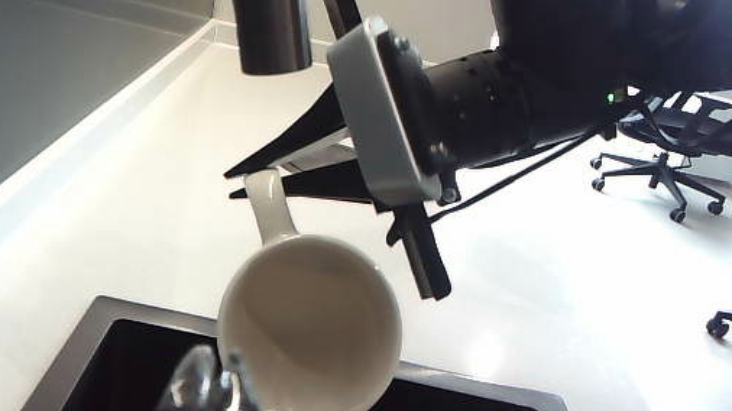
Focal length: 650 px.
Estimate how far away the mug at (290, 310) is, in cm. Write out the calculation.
True span ≈ 7.6 cm
Endpoints: (243, 360), (351, 247)
Apparent span = √((351 − 243)² + (360 − 247)²) = 156 px
Distance = focal length × true span / apparent span = 650 × 7.6 / 156 = 31.7 cm
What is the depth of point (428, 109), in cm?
27.9
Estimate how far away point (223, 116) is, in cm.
105.4
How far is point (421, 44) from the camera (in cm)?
140.3
